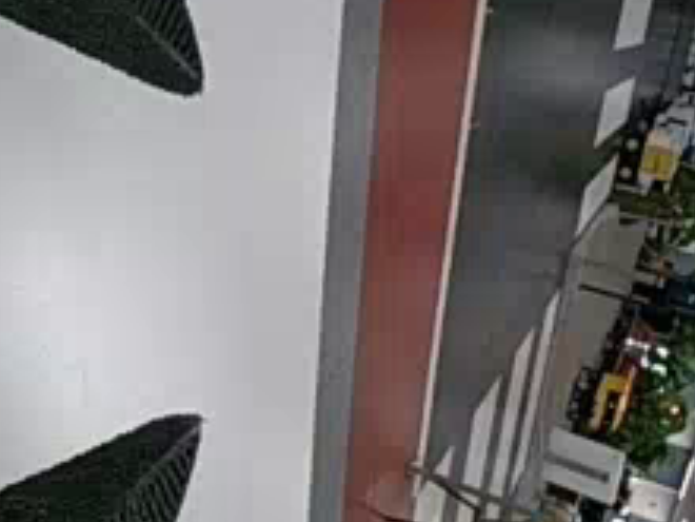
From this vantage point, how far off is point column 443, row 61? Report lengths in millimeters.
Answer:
2667
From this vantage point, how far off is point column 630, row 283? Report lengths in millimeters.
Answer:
8031
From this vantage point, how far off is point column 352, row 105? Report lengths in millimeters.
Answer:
2130
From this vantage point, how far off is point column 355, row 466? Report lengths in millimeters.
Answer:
2953
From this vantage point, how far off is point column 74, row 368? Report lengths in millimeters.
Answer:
354
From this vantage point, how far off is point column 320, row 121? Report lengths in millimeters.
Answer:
477
